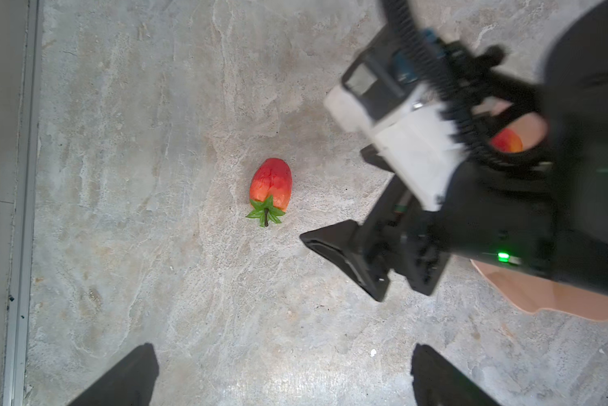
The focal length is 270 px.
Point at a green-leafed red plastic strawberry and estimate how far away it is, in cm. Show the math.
Location: (270, 188)
Edges: (266, 226), (274, 158)
Size in pixels = √((274 − 266)² + (226 − 158)²) = 68 px
Real size ≈ 8.0 cm
Depth = focal length × real size / size in pixels = 270 × 8.0 / 68 = 31.8 cm
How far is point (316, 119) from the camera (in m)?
0.375
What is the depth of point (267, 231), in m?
0.350
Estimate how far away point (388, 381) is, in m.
0.334
